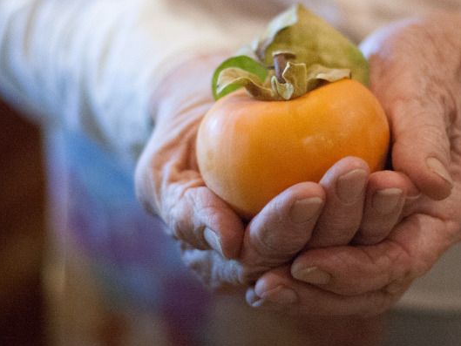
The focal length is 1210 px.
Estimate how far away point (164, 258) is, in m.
0.645
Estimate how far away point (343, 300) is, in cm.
46.7
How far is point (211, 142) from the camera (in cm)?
47.0
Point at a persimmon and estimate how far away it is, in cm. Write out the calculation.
Pixel: (289, 113)
Edges: (211, 188), (355, 48)
Size in pixels = sqrt((355 - 211)**2 + (188 - 48)**2) = 201 px
True size ~ 7.8 cm
Distance from the camera = focal length * true size / size in pixels = 1210 * 7.8 / 201 = 47.0 cm
